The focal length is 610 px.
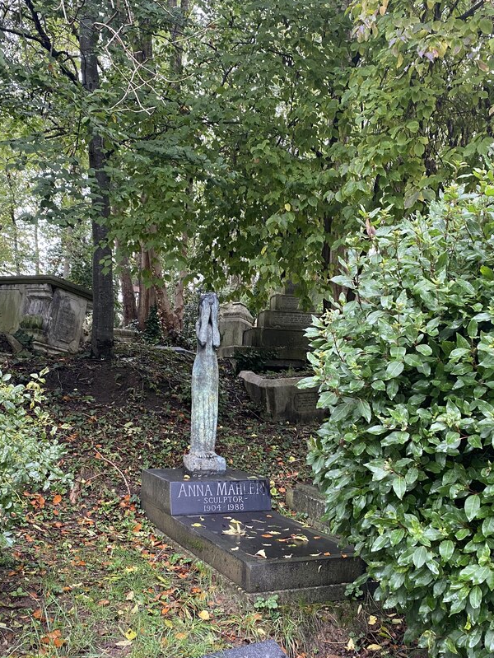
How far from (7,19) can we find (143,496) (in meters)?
7.12

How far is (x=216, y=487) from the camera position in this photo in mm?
5332

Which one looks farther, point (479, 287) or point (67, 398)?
point (67, 398)

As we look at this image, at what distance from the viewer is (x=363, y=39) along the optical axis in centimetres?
561

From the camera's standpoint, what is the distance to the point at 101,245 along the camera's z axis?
7.20 meters

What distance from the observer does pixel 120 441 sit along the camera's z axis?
7.23 m

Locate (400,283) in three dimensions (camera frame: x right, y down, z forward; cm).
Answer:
(82, -24, 330)

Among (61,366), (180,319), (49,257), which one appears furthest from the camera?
(49,257)

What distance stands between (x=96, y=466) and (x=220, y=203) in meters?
3.33

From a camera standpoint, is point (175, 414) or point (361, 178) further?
point (175, 414)

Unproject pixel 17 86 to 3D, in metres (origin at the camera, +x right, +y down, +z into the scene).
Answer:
(-2.77, -2.92, 7.58)

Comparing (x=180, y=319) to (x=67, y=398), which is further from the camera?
(x=180, y=319)

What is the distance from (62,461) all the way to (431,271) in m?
4.70

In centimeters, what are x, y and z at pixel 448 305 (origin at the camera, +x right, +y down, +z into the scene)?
(102, -11, 313)

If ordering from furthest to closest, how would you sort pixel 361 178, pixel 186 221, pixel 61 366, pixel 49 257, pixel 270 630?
pixel 49 257, pixel 61 366, pixel 186 221, pixel 361 178, pixel 270 630

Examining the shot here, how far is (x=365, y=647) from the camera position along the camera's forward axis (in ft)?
12.2

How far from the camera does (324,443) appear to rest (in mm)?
3589

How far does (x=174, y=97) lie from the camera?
7.67 meters

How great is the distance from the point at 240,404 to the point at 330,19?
564 centimetres

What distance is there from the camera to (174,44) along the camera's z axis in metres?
7.15

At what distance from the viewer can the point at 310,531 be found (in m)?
4.97

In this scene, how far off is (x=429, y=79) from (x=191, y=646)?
5.21 metres

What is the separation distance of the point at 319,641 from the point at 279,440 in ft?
16.4
